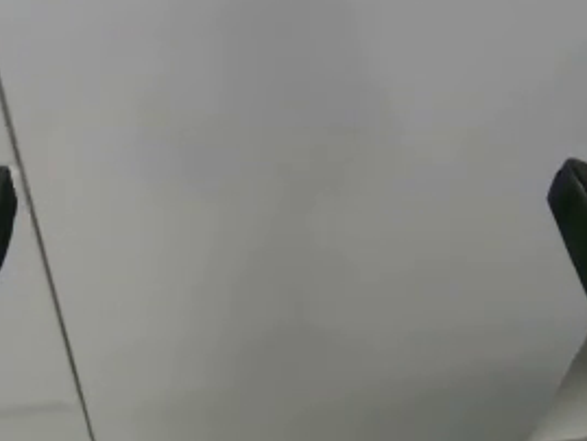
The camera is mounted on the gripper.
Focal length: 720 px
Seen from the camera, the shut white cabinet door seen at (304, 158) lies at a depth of 0.400 m.
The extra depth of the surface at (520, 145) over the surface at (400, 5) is 0.076 m.
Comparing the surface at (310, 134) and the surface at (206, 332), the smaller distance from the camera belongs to the surface at (310, 134).
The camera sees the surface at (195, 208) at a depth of 0.410 m.
